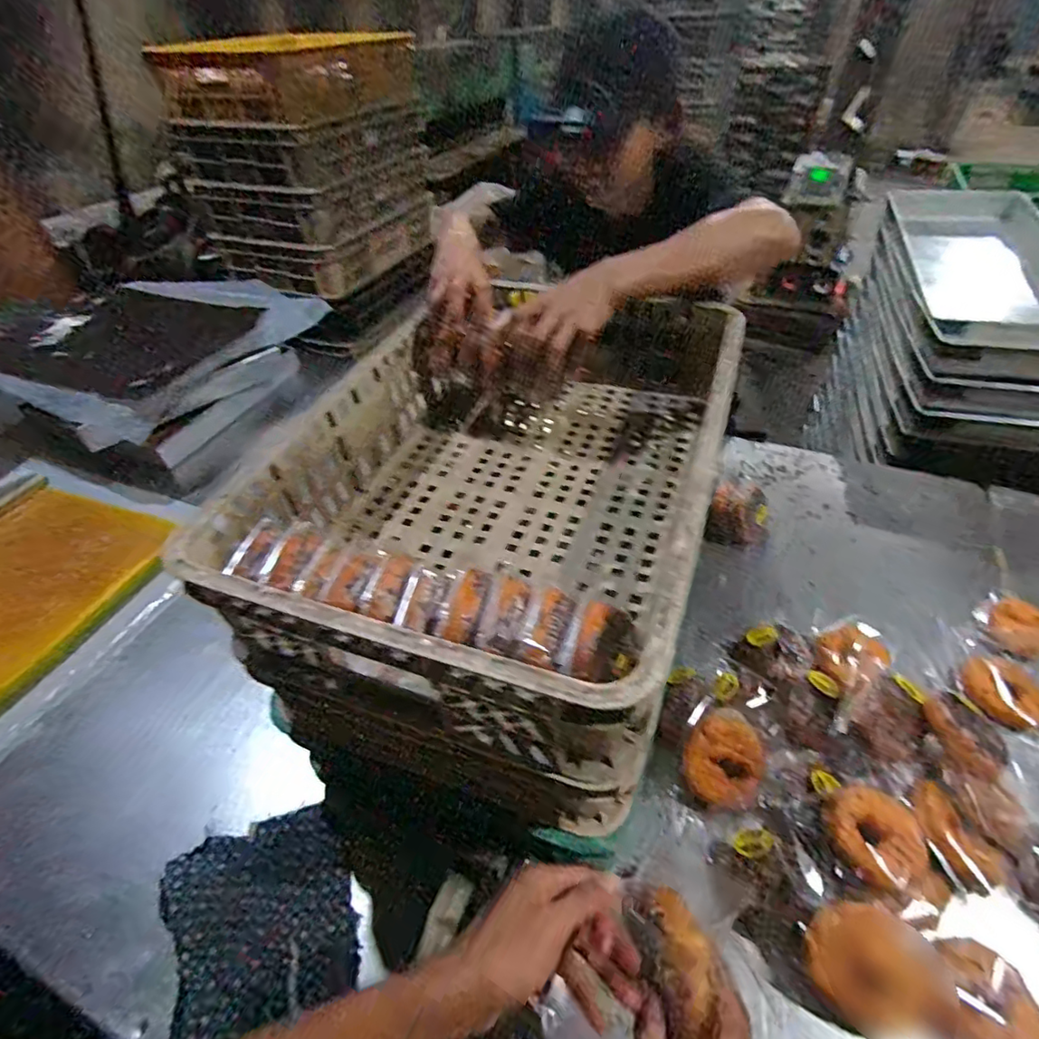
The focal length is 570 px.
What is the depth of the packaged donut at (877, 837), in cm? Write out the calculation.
Endpoints: (833, 791), (920, 881)
True span ≈ 13.0 cm
Span in the image = √((920 − 833)² + (881 − 791)²) = 125 px
Depth = focal length × true span ÷ span in the image = 570 × 13.0 ÷ 125 = 59.3 cm
